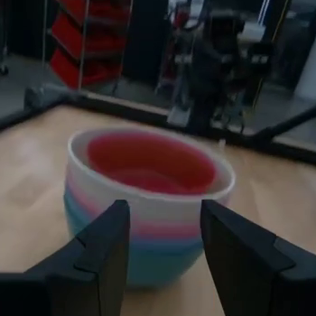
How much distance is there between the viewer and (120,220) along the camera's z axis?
3.37 inches

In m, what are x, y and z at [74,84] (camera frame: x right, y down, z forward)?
(-0.908, -0.797, 3.128)

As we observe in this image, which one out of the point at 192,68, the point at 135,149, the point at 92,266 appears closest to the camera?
the point at 92,266

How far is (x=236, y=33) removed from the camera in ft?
1.770

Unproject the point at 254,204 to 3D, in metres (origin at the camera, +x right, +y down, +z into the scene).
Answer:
(0.154, 0.075, 0.478)

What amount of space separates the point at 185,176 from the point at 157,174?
0.104 ft

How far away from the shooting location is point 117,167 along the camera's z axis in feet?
1.011

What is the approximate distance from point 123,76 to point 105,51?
3.605 ft

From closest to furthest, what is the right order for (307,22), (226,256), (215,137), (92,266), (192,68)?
(92,266)
(226,256)
(192,68)
(215,137)
(307,22)

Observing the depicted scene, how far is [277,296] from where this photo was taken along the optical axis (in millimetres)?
60

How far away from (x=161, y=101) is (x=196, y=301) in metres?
3.903

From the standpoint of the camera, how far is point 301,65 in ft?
17.769

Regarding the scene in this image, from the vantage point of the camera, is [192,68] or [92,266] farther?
[192,68]

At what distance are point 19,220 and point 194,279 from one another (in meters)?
0.205

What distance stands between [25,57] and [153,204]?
17.030 ft

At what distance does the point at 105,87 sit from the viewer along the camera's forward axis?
3932 millimetres

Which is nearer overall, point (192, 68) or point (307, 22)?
point (192, 68)

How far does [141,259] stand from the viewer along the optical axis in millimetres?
220

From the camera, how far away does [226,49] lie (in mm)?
543

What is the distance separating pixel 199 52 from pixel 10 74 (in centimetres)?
405.6

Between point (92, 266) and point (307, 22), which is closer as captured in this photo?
point (92, 266)

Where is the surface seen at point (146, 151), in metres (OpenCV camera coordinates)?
(-0.013, -0.006, 0.319)

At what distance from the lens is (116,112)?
0.765 m
